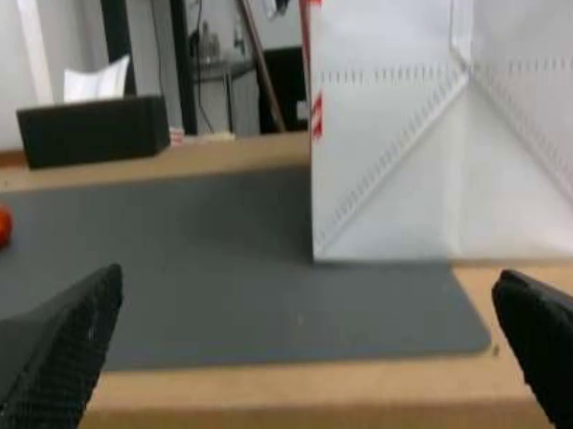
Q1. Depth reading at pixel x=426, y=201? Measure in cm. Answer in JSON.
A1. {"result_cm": 28.8}

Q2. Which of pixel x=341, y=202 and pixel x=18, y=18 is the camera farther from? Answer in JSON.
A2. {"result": "pixel x=18, y=18"}

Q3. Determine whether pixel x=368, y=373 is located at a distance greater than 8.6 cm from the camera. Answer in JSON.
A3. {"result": true}

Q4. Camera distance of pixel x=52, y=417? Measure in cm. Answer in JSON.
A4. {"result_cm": 7.9}

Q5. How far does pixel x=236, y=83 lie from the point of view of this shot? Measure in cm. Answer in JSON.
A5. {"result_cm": 206.2}

